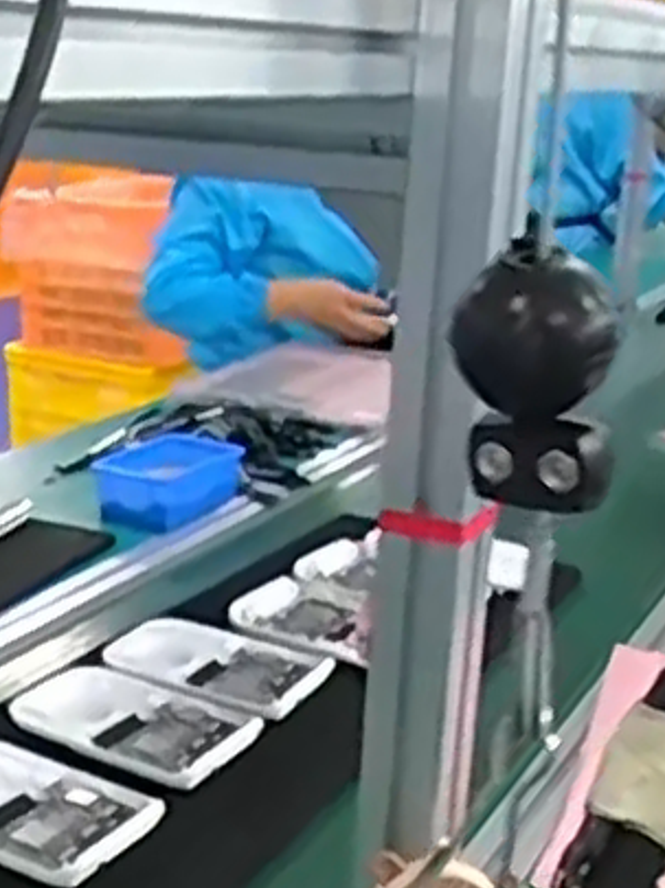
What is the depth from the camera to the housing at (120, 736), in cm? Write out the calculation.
Edge pixels: (24, 691), (234, 759)
True size parallel to the image plane ≈ 14.5 cm
Size in pixels = sqrt((234 - 24)^2 + (759 - 691)^2) = 221 px
Focal length ≈ 1360 px
Distance = focal length * true size / size in pixels = 1360 * 14.5 / 221 = 89.2 cm
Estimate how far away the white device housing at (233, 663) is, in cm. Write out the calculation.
Edge pixels: (114, 640), (314, 692)
True size parallel to the image plane ≈ 14.6 cm
Size in pixels = sqrt((314 - 114)^2 + (692 - 640)^2) = 207 px
Distance = focal length * true size / size in pixels = 1360 * 14.6 / 207 = 95.9 cm
